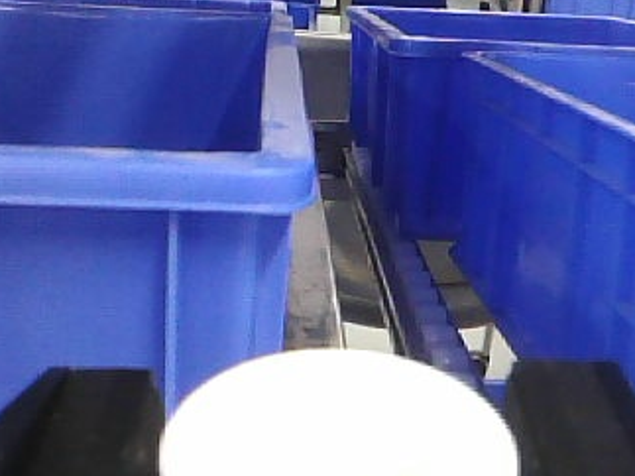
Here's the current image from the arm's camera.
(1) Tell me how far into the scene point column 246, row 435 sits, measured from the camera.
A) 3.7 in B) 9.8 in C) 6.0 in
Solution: A
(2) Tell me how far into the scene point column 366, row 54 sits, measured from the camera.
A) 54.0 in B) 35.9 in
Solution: B
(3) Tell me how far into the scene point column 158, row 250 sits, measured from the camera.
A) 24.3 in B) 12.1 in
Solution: B
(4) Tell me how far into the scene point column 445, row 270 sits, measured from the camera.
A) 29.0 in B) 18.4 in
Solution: A
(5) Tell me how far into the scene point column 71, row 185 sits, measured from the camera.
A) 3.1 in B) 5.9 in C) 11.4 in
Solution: C
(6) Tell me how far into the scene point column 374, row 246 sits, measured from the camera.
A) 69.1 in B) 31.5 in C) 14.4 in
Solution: B
